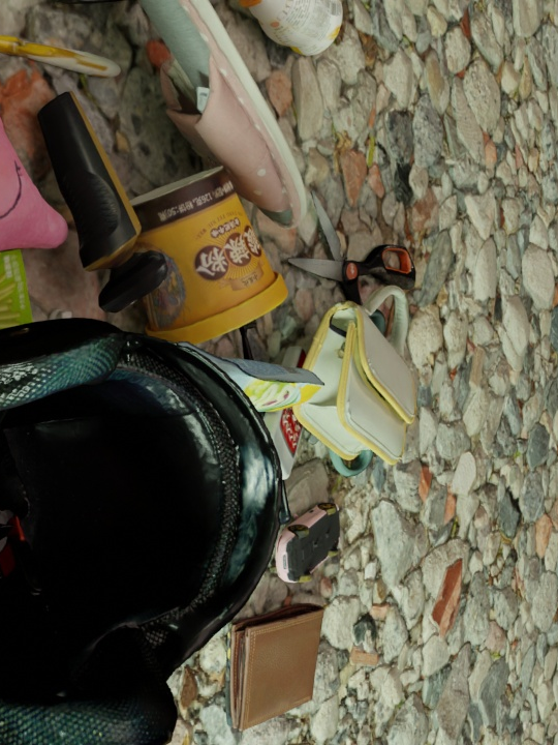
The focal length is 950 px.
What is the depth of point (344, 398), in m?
0.97
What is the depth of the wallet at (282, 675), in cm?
91.9
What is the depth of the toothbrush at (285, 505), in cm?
88.5
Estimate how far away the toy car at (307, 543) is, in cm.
94.2
